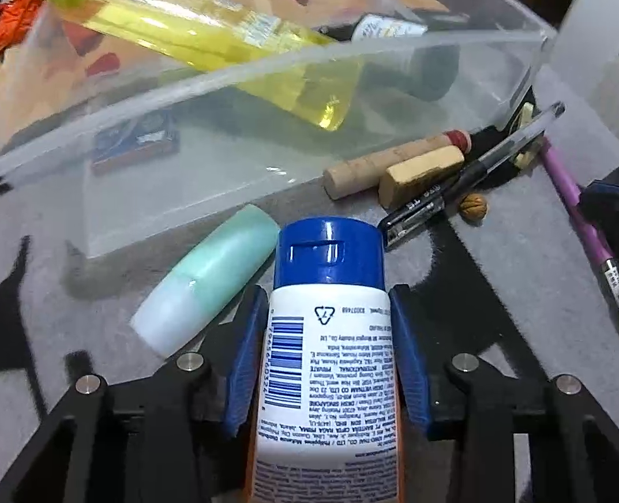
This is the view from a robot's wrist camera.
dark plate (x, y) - No dark plate visible
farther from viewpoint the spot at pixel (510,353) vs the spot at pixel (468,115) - The spot at pixel (468,115)
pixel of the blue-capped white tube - (329,386)
